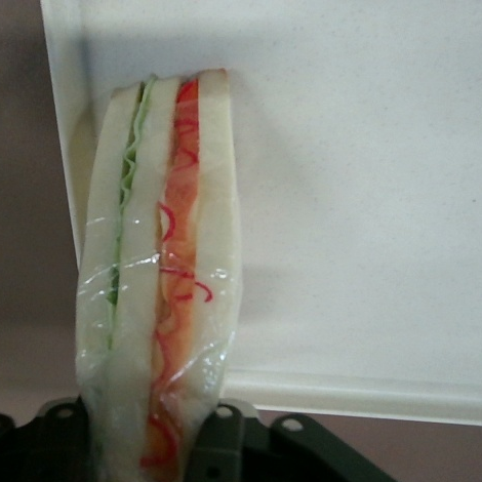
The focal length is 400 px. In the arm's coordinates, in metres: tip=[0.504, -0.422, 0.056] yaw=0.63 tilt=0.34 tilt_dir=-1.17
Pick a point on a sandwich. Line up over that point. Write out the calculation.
Sandwich: pixel (157, 276)
Going straight down, the gripper lands at: (171, 299)
Offset right in the image ≈ 0.005 m (measured parallel to the ground, though from here the point appears left of the landing spot)
Offset up in the image ≈ 0.062 m
Image right, in the arm's axes = (cos(yaw), sin(yaw)) = (cos(0.63), sin(0.63)) = (0.808, 0.589)
Image up, in the arm's axes = (-sin(yaw), cos(yaw)) = (-0.589, 0.808)
Move = offset right × image right + offset up × image up = 0.005 × (0.808, 0.589) + 0.062 × (-0.589, 0.808) = (-0.032, 0.053) m
New position = tip + move = (0.504, -0.422) + (-0.032, 0.053) = (0.472, -0.369) m
Distance to move = √((-0.032)² + 0.053²) = 0.062 m
Lined up already (within 0.02 m)? 0.062 ≥ 0.02, so no
